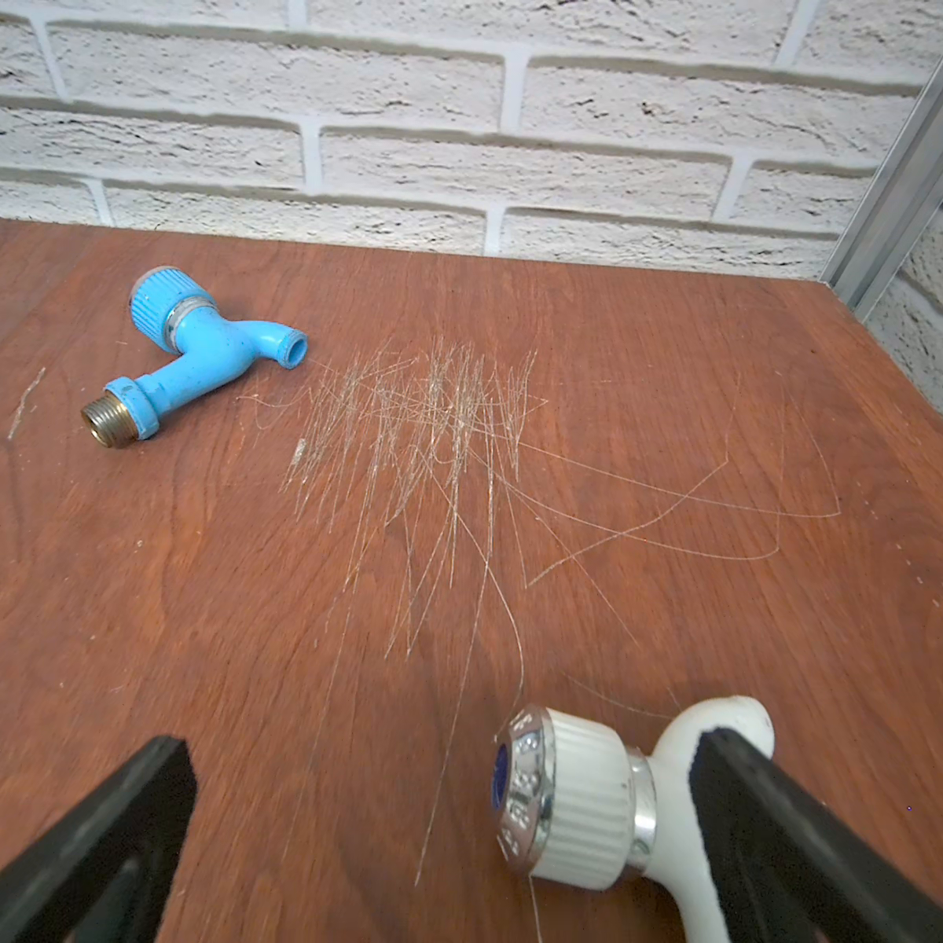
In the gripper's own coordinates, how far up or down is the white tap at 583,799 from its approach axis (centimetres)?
Move 3.7 cm down.

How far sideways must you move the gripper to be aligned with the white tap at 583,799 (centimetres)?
Roughly 3.2 cm right.

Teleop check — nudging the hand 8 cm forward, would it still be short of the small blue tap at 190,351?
yep

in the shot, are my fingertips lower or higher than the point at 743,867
The fingertips are higher in the shot.

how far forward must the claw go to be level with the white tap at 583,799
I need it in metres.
I'd say 0.019 m.

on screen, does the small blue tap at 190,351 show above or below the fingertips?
The small blue tap at 190,351 appears above the fingertips in the 2D image.

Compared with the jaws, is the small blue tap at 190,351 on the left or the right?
Pretty sure it's left.

